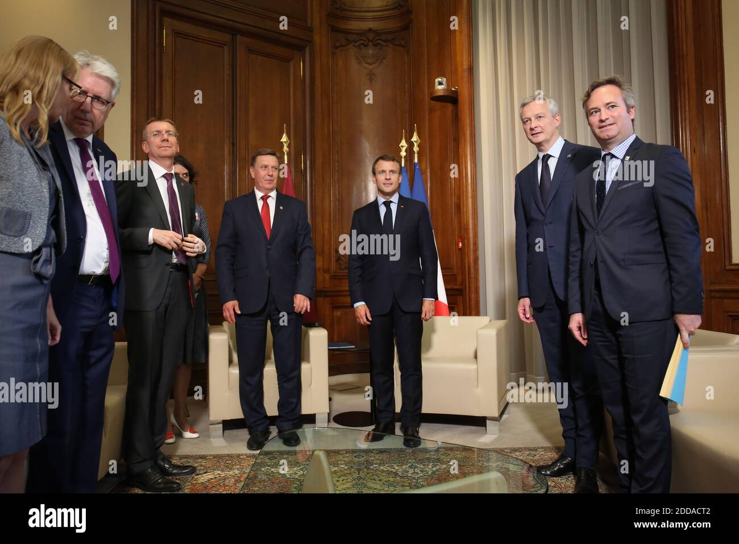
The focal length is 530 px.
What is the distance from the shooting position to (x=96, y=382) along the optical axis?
1.88m

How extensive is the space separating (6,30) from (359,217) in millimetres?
2997

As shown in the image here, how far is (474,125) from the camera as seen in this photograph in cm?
487

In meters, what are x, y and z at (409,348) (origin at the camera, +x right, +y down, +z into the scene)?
(0.23, 0.44, 3.02)

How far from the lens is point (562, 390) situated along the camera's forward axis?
2.44 m

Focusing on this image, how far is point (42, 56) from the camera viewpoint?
4.40 ft

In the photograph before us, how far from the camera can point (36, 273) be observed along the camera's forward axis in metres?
1.31

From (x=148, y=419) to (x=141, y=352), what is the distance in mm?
296

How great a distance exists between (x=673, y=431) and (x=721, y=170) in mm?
2325

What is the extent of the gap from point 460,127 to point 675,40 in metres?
1.83

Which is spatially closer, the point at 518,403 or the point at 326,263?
the point at 518,403

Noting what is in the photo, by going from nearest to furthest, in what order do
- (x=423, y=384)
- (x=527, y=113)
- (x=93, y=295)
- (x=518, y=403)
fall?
(x=93, y=295) < (x=527, y=113) < (x=423, y=384) < (x=518, y=403)

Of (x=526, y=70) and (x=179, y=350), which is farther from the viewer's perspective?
(x=526, y=70)

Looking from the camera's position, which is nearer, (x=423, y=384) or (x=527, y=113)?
(x=527, y=113)

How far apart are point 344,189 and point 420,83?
1.33 metres

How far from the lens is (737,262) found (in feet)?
11.2

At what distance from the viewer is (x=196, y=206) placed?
136 inches

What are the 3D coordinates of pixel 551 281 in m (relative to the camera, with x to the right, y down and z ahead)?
(0.85, 0.04, 2.44)

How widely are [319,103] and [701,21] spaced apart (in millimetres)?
3258

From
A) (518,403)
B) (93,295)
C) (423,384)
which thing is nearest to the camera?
(93,295)

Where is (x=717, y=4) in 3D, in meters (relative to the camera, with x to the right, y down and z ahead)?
(2.29, -1.76, 3.46)

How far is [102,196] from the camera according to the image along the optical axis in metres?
1.87

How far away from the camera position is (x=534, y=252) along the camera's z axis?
99.8 inches
